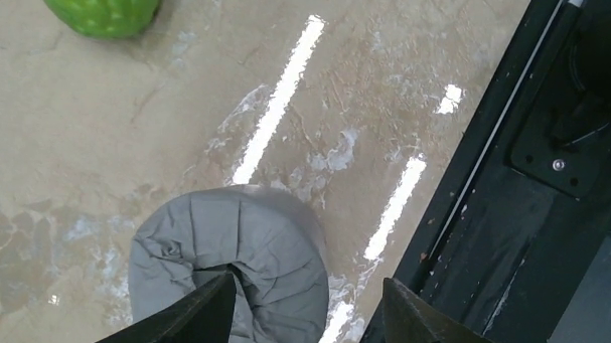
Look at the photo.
Query: To crop the pale grey roll at <256, 229> out of the photo while keeping the green lime at <102, 6>, which edge should you trim from: top or bottom?
Result: bottom
Query: If a perception system reported the green lime at <102, 6>'s side relative to the gripper in the camera view with left and right swapped by a bug, which side would it report, left or right?
Result: right
Query: Which way should I slide the crop box to centre the green lime at <102, 6>, left or right?
Result: left
Query: Taking the top-left corner as the origin, which would have the maximum y pixel coordinate, the green lime at <102, 6> or the pale grey roll at <256, 229>?
Result: the pale grey roll
